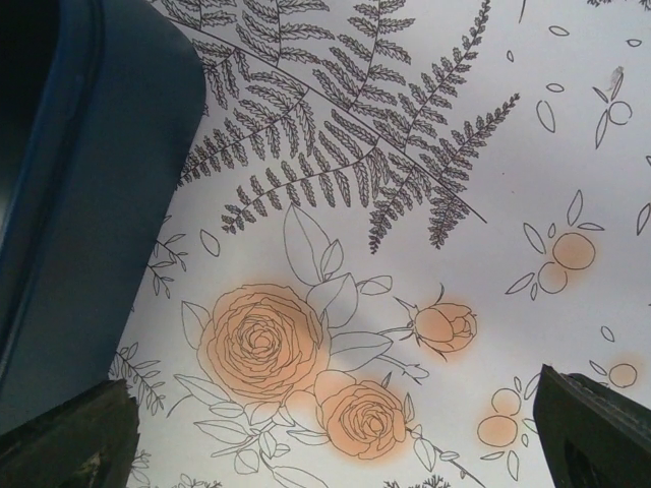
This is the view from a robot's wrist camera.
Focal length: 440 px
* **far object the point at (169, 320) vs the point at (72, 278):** The point at (169, 320).
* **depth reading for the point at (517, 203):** 12.9 cm.
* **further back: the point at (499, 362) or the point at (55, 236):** The point at (499, 362).
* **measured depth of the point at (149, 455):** 14.6 cm.
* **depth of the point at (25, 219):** 7.7 cm.
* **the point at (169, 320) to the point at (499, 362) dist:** 10.5 cm.
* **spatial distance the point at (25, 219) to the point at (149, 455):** 10.2 cm.
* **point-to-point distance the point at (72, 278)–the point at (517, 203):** 11.9 cm.
